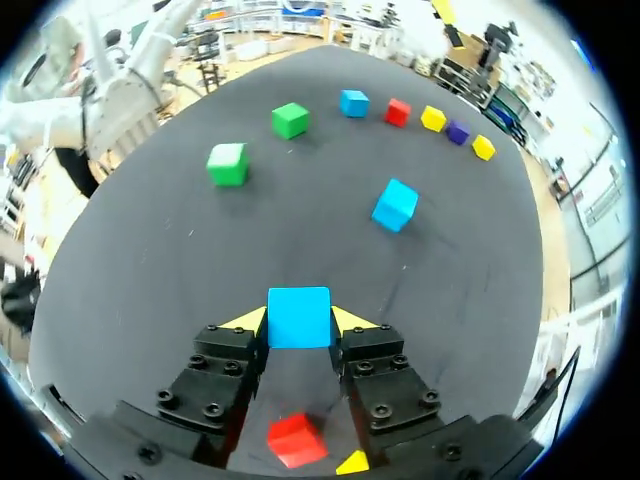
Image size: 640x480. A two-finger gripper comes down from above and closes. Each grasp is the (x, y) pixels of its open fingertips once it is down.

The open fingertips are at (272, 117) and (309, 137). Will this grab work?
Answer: Yes

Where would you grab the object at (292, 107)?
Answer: [[257, 132], [321, 121]]

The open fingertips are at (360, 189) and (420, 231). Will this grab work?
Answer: Yes

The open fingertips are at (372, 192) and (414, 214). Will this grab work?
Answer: Yes

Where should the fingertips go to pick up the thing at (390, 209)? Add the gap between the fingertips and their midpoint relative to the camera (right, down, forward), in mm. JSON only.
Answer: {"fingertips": [[368, 196], [413, 224]], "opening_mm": 53, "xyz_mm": [81, -22, 189]}

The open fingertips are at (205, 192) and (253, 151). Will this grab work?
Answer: Yes

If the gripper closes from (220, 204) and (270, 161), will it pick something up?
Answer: No

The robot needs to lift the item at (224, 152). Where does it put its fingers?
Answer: [[206, 171], [255, 170]]

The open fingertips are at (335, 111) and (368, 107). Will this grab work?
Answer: Yes

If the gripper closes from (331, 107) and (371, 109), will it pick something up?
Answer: Yes

